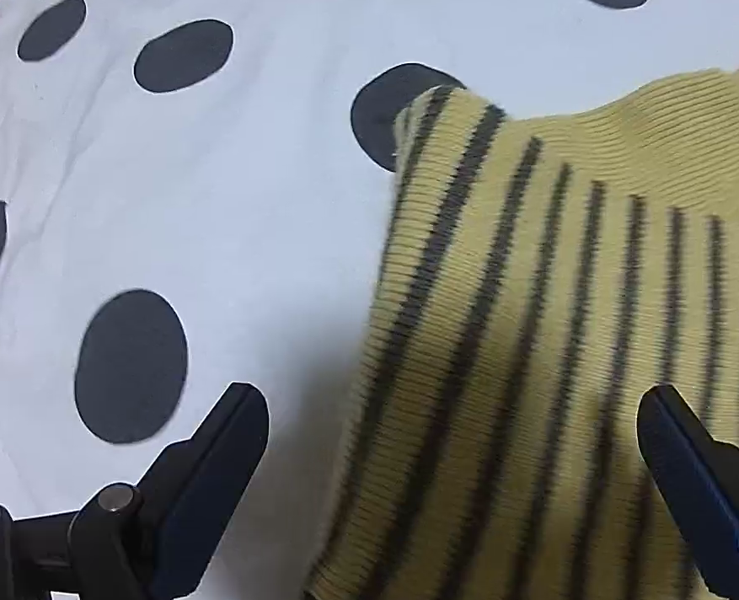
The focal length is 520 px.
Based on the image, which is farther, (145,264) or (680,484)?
(145,264)

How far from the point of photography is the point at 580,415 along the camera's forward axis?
0.127 meters

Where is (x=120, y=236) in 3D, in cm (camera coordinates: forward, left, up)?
(18.6, 9.9, 2.2)

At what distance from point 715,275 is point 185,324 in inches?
6.97

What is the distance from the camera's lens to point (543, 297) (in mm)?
140

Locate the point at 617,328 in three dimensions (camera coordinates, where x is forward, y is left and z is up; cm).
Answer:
(13.6, -7.0, -0.9)

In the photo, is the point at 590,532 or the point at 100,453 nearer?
the point at 590,532

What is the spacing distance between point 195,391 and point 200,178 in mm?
82

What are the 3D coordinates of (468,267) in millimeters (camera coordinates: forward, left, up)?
(144, -28, 9)

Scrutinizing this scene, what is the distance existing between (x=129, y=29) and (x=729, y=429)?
12.64 inches

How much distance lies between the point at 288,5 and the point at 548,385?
0.698ft

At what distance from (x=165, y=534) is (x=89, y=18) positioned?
0.298 meters

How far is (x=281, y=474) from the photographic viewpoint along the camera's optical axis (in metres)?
0.149

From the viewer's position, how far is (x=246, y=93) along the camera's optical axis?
0.204 meters

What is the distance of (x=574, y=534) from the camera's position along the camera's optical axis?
0.379 ft

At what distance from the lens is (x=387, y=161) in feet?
0.603

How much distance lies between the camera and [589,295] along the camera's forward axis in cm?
14.0

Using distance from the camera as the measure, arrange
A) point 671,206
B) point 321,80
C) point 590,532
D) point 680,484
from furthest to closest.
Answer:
point 321,80 > point 671,206 > point 590,532 > point 680,484

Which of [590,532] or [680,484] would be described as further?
[590,532]

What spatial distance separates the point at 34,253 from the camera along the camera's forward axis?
189mm

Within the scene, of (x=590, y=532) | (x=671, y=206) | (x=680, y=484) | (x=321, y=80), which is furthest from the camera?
(x=321, y=80)

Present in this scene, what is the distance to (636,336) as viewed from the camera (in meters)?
0.134

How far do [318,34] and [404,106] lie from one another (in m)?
0.063
